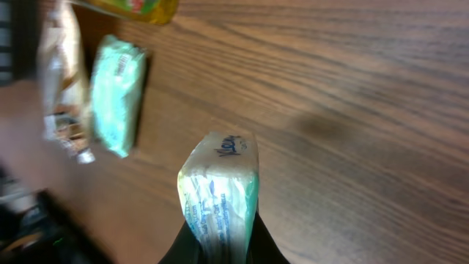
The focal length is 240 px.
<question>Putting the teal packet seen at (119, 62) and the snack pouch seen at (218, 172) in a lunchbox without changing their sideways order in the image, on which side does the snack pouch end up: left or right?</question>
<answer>Right.</answer>
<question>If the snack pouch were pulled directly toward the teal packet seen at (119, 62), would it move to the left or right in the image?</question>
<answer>Left.</answer>
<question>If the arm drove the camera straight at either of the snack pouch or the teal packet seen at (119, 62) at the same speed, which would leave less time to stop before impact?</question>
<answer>The snack pouch.</answer>
